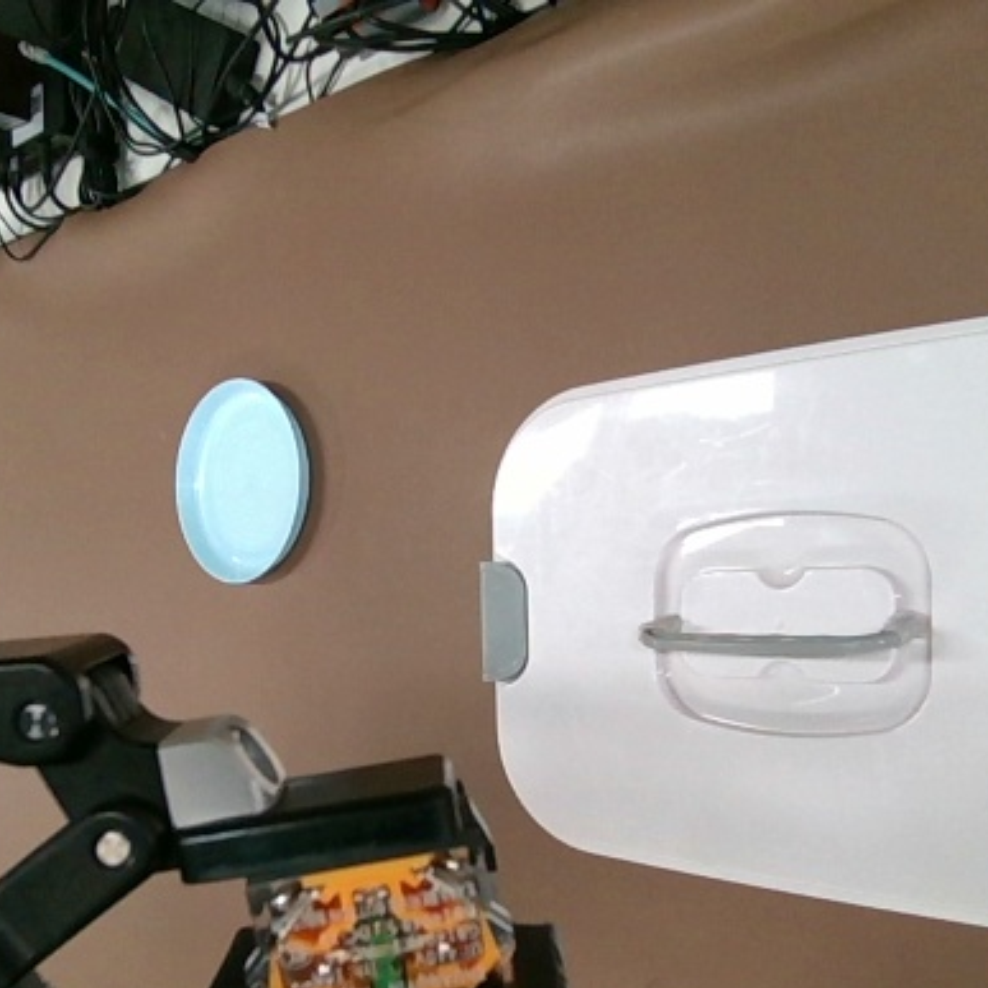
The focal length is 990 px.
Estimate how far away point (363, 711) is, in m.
0.83
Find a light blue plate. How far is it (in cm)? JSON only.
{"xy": [241, 458], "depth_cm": 91.0}
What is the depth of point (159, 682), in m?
1.03
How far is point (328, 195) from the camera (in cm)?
83.3
